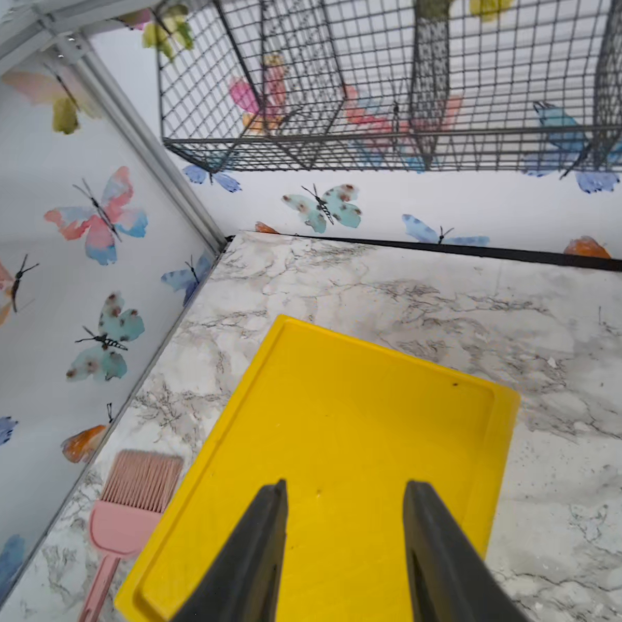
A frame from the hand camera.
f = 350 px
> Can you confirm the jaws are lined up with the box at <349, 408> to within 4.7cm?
No
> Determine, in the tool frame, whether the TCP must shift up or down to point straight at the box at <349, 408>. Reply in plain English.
Go down.
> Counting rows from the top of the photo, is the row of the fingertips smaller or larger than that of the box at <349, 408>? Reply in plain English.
The row number is larger for the fingertips.
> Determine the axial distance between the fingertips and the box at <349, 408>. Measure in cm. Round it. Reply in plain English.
Roughly 11cm.
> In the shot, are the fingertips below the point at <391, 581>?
No.
